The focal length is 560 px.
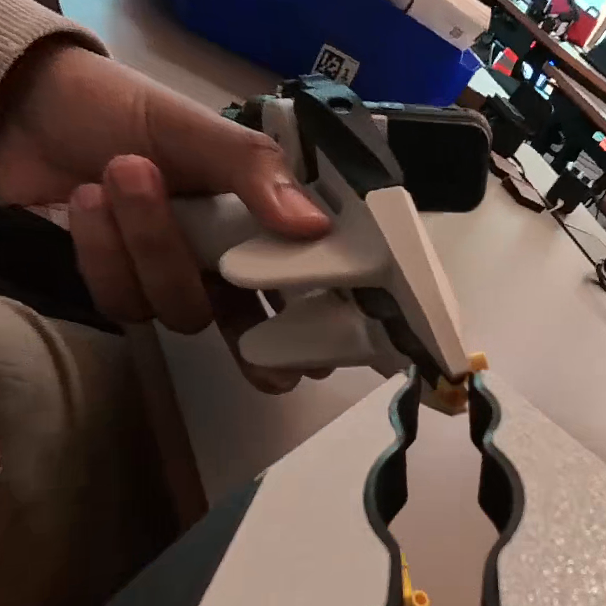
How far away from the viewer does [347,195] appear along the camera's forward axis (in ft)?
0.616

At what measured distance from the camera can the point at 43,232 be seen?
0.694 ft

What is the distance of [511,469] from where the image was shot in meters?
0.089

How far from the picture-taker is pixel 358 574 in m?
0.072

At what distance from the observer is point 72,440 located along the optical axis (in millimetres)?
286

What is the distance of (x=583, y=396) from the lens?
1.365 ft

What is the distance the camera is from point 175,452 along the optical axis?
23.7cm

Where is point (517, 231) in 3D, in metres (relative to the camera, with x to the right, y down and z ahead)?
(0.253, -0.082, 0.645)

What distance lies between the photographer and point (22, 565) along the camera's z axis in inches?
9.94

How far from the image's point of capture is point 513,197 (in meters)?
0.731
